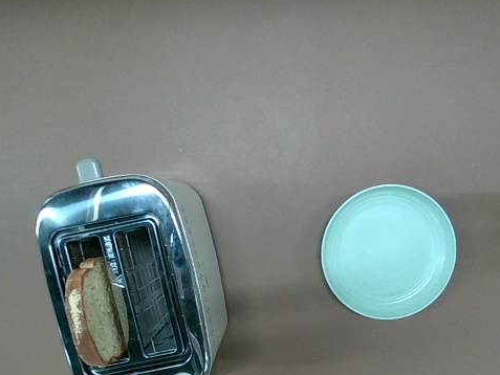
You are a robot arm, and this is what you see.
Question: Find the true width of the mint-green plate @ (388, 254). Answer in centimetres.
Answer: Around 19.9 cm across.

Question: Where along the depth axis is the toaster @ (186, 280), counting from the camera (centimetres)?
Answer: That's 42.7 cm.

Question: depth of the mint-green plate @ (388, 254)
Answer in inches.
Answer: Around 23.9 in.

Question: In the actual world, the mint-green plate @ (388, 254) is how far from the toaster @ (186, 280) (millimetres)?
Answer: Close to 317 mm.

